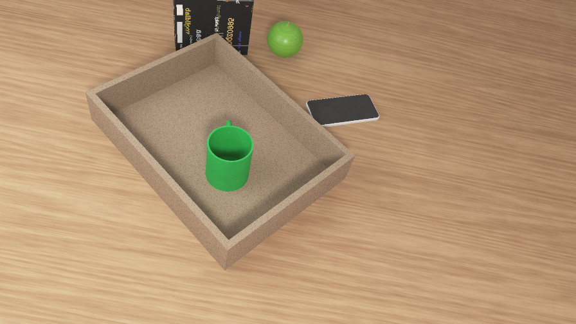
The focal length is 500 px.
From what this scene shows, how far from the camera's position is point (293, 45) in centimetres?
109.2

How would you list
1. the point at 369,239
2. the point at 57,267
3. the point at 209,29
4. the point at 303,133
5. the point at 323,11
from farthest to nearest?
the point at 323,11 → the point at 209,29 → the point at 303,133 → the point at 369,239 → the point at 57,267

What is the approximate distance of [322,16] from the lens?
125.5cm

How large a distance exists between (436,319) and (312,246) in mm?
237

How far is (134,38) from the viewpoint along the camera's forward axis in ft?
3.61

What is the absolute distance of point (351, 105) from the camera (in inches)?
42.25

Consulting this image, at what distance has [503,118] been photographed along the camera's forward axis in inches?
44.82

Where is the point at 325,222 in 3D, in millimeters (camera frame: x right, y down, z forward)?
(68, 110, 899)

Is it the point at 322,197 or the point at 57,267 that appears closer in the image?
the point at 57,267

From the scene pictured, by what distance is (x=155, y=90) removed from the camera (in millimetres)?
1007

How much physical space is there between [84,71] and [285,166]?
0.46m

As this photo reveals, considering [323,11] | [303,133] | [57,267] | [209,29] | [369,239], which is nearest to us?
[57,267]

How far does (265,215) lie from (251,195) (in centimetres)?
11.0

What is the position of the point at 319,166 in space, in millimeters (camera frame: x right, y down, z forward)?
(61, 8, 969)

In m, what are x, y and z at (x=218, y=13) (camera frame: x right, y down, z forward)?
(-0.143, -0.305, 1.018)

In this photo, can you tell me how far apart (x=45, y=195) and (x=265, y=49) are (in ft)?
1.86

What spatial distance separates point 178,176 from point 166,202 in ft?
0.20

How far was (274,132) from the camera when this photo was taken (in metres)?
1.00

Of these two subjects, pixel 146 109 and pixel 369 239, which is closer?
pixel 369 239

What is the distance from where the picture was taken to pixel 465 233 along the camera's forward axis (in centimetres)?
93.5

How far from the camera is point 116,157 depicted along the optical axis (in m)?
0.91

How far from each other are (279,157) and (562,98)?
2.441 ft
